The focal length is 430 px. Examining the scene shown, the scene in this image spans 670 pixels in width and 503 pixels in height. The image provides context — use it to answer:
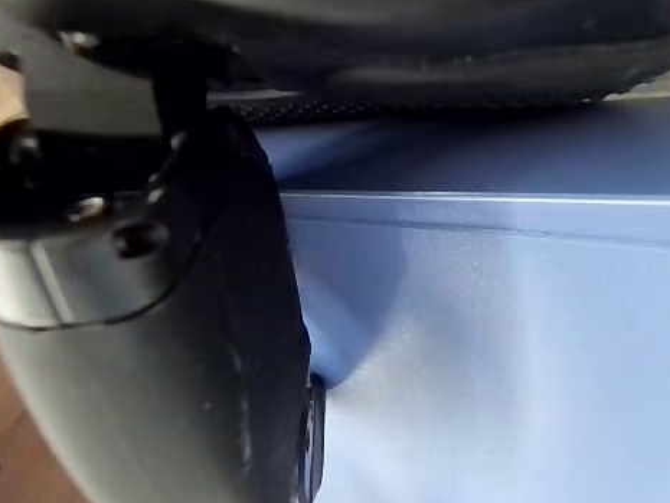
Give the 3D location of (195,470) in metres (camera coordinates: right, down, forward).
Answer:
(-0.021, 0.033, 0.066)

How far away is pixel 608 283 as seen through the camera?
0.06 m

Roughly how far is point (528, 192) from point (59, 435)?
0.07 metres

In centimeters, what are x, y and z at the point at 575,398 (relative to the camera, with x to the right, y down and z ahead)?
(4.6, 2.8, 8.2)

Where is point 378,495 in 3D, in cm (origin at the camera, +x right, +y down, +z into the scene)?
(1.5, 8.6, 15.5)

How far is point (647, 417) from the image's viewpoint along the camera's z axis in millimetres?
77

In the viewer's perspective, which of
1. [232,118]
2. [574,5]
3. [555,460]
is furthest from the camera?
[555,460]

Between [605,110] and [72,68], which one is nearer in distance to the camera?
[72,68]

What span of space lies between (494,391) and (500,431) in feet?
0.05

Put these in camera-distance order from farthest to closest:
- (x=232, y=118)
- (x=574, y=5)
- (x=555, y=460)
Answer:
(x=555, y=460) → (x=232, y=118) → (x=574, y=5)

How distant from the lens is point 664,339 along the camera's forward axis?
0.07m

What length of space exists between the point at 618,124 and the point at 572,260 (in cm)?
2.7

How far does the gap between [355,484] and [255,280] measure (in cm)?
12.3

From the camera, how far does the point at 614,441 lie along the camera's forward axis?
3.35 inches

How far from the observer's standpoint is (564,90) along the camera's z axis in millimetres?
64

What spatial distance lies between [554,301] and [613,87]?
0.111ft

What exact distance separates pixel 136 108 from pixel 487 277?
0.190 feet

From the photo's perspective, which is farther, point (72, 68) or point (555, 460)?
point (555, 460)

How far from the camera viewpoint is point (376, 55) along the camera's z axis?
0.175ft

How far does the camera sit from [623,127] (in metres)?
0.07

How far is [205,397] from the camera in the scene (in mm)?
63

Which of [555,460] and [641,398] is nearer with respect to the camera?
[641,398]

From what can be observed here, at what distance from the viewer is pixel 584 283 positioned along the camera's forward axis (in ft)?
0.21
